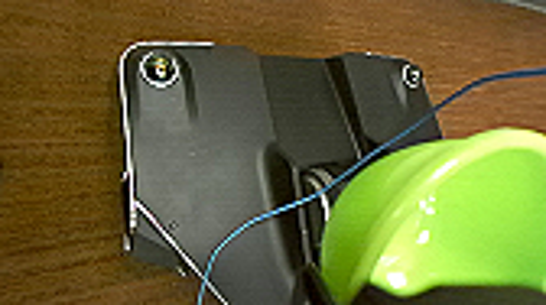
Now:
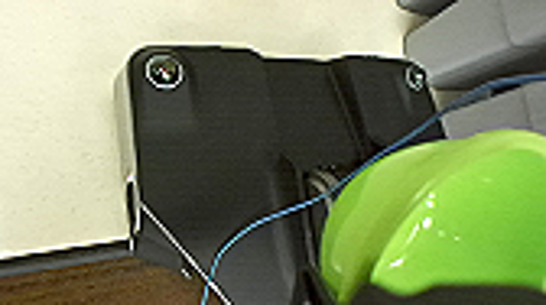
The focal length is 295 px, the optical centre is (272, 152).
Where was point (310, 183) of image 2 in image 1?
[306, 180]
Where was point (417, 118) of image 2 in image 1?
[414, 115]
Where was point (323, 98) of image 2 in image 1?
[319, 96]
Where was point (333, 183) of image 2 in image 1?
[329, 180]
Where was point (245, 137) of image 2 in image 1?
[241, 135]
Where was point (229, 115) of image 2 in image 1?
[224, 112]
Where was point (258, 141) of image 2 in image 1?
[254, 138]
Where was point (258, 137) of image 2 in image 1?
[254, 135]
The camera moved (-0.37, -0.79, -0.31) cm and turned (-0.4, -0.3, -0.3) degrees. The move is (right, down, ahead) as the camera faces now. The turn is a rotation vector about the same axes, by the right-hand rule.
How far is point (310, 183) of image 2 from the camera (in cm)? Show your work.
In image 1: (306, 180)
Lens distortion: small
Corrected for the turn = (306, 180) rotated by (0.4, 0.3, 0.3) degrees = (307, 178)
Shift in y = 178 - 183 = -5 px, too small to triangulate
Depth by eye ≈ 42.5 cm
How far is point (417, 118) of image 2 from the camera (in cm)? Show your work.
In image 1: (414, 115)
Lens distortion: small
Corrected for the turn = (414, 115) rotated by (0.4, 0.3, 0.3) degrees = (416, 114)
Shift in y = 114 - 118 = -4 px, too small to triangulate
Depth by eye ≈ 64.9 cm
